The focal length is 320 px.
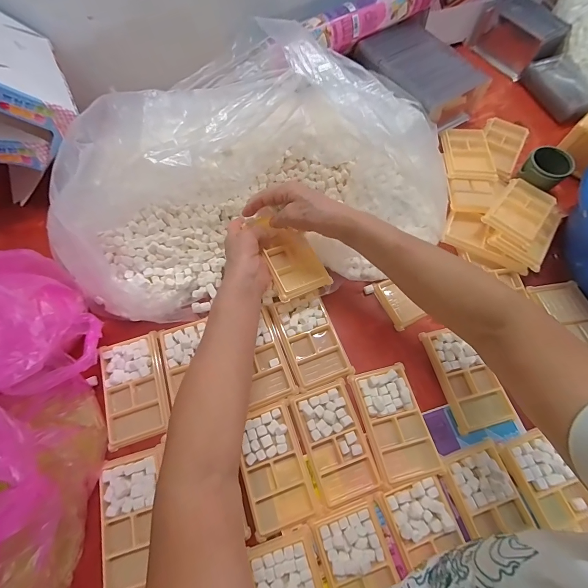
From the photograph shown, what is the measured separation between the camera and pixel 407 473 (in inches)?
15.17

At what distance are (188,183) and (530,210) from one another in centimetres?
54.4

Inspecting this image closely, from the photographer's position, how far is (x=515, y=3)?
0.67 m

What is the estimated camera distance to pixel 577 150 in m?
0.55

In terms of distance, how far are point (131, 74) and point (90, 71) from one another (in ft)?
0.22

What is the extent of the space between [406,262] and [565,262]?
1.119 ft

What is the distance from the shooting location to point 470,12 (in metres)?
0.68

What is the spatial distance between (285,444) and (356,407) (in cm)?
10.5

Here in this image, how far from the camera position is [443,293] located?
1.112 ft

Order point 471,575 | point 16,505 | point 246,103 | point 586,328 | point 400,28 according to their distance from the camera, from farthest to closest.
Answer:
point 400,28, point 586,328, point 246,103, point 16,505, point 471,575

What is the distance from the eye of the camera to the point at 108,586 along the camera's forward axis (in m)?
0.35

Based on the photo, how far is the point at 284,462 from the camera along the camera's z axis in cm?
39.8

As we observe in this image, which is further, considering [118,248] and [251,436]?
[118,248]

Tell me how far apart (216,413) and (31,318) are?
0.22 meters

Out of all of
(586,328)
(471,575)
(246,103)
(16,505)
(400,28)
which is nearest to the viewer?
(471,575)

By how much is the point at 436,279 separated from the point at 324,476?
26.9 cm

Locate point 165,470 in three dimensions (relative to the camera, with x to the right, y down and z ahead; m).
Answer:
(-0.108, 0.148, 0.269)

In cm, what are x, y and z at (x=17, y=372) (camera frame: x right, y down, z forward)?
(-26.3, 7.5, 30.5)

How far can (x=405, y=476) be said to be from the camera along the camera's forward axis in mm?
382

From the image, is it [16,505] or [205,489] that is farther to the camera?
[16,505]

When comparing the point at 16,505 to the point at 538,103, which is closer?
the point at 16,505

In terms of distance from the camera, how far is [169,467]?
0.879 ft

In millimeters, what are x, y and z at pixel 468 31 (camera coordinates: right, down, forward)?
(388, -582, 712)
